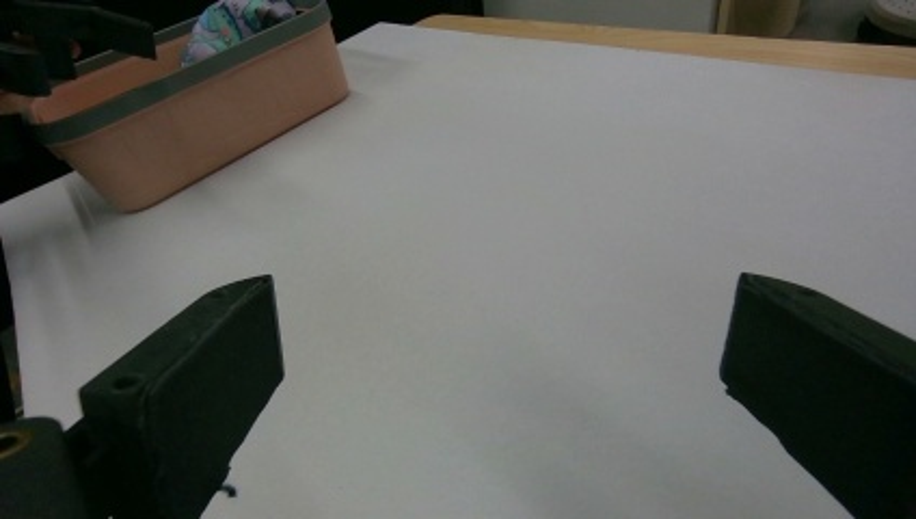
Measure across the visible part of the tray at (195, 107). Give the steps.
Physical size ≈ 24.0 cm
Opposite edges: (61, 157), (335, 44)
Apparent size = sqrt((335 - 61)^2 + (157 - 44)^2) = 296 px
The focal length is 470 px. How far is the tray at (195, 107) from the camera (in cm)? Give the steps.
Depth = focal length * physical size / apparent size = 470 * 24.0 / 296 = 38.1 cm
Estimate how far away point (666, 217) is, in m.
0.25
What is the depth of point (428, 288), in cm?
24.8
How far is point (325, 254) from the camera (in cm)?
29.1
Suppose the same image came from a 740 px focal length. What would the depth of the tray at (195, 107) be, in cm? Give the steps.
Depth = focal length * physical size / apparent size = 740 * 24.0 / 296 = 60.0 cm
